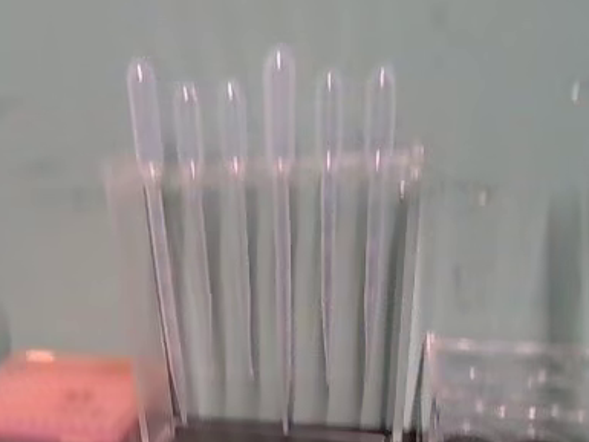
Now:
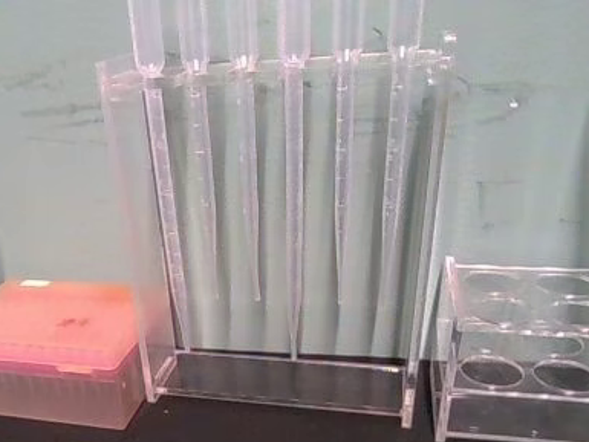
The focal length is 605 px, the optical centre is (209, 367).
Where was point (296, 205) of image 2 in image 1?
[286, 288]
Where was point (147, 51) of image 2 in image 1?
[148, 150]
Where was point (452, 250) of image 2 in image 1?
[432, 329]
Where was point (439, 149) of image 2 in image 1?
[415, 241]
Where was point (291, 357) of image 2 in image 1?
[283, 429]
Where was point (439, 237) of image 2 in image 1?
[420, 318]
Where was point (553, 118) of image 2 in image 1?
[517, 213]
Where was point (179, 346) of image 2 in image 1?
[177, 418]
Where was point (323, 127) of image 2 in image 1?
[310, 219]
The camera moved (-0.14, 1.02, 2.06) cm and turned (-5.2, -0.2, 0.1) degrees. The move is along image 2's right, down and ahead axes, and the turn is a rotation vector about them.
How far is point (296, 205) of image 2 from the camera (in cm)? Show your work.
Same point in image 1: (286, 288)
Lens distortion: small
With the camera's turn undone = (286, 288) rotated by (5.2, 0.2, -0.1) degrees = (289, 231)
Disparity in y = 231 - 205 = 26 px
Pixels from centre = 231 - 367 = -136 px
Depth = (focal length * move down - pixels from centre * move ahead) / disparity = (605 * 1.02 - (-136) * 2.06) / 26 = (617.1 - (-280.16)) / 26 = 897.26 / 26 = 34.5 cm
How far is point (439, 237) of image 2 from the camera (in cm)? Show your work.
Same point in image 1: (420, 318)
Lens distortion: small
With the camera's turn undone = (420, 318) rotated by (5.2, 0.2, -0.1) degrees = (425, 262)
Disparity in y = 262 - 237 = 25 px
Pixels from centre = 262 - 367 = -105 px
Depth = (focal length * move down - pixels from centre * move ahead) / disparity = (605 * 1.02 - (-105) * 2.06) / 25 = (617.1 - (-216.3)) / 25 = 833.4 / 25 = 33.3 cm
